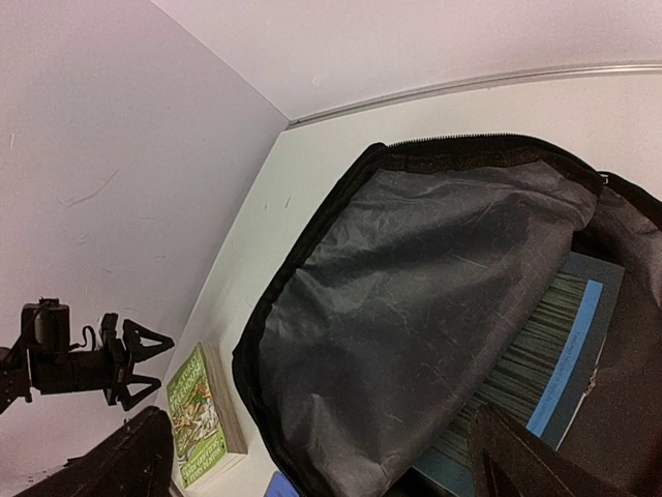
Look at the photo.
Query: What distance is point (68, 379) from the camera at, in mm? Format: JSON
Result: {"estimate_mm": 368}
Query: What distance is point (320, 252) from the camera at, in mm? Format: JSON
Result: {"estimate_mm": 267}
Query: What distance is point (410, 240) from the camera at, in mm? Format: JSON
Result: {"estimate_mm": 236}
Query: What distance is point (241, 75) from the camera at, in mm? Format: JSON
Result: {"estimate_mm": 714}
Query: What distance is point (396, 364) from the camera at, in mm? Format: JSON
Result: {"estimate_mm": 209}
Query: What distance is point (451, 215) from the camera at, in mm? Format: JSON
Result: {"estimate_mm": 223}
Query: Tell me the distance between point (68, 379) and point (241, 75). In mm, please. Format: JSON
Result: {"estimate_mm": 675}
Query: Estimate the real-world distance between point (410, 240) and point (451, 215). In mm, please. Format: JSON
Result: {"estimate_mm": 33}
